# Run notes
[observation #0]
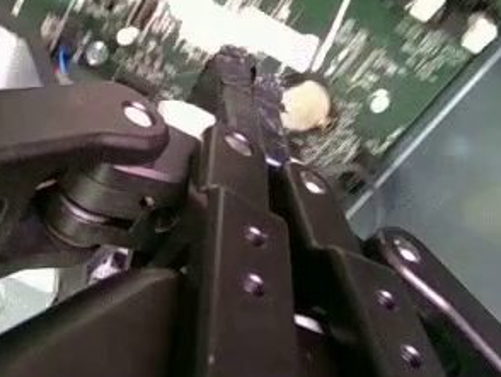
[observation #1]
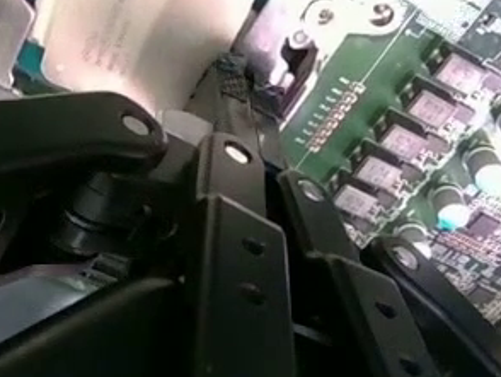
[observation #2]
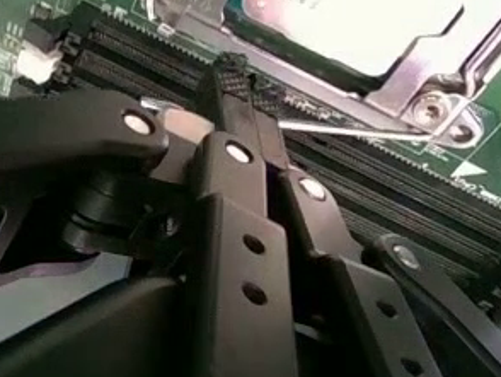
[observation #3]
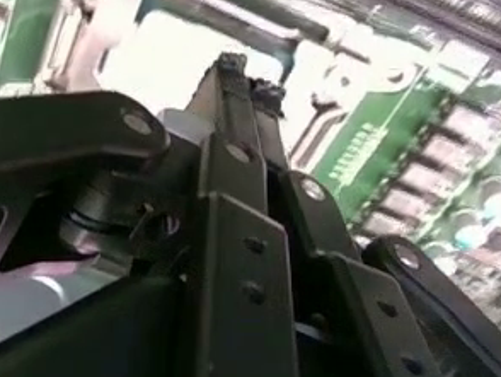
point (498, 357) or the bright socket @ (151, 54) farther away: The bright socket @ (151, 54).
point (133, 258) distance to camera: 10.7 centimetres.
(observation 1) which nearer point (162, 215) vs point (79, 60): Point (162, 215).
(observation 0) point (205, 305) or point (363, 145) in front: Point (205, 305).
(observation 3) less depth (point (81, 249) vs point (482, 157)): Point (81, 249).
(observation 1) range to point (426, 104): 15.9 centimetres.
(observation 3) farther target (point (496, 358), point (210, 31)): Point (210, 31).
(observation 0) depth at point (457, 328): 11.0 centimetres.
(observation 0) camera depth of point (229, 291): 8.0 centimetres.
